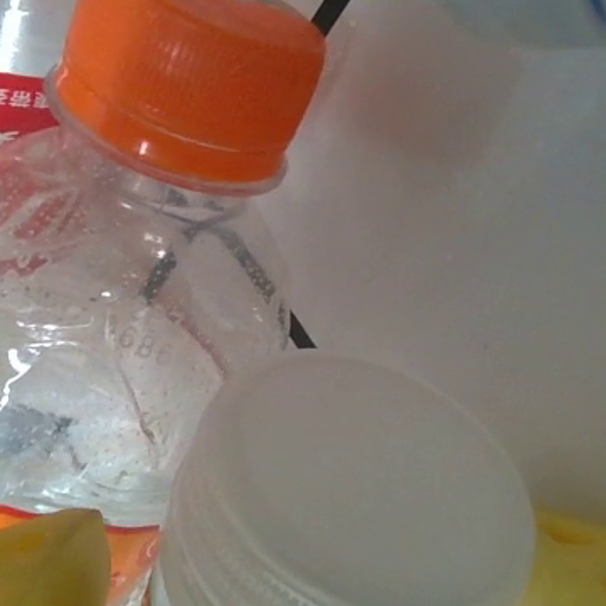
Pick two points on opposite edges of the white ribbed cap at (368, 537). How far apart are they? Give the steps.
Physical size ≈ 3.7 cm
Endpoints: (174, 499), (529, 570)
Size in pixels = √((529 - 174)² + (570 - 499)²) = 362 px
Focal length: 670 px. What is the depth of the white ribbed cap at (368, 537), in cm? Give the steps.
Depth = focal length × physical size / size in pixels = 670 × 3.7 / 362 = 6.8 cm
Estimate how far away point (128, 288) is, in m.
0.09
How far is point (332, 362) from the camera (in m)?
0.08
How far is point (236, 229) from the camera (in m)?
0.10
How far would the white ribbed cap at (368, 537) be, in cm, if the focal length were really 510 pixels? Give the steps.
Depth = focal length × physical size / size in pixels = 510 × 3.7 / 362 = 5.2 cm
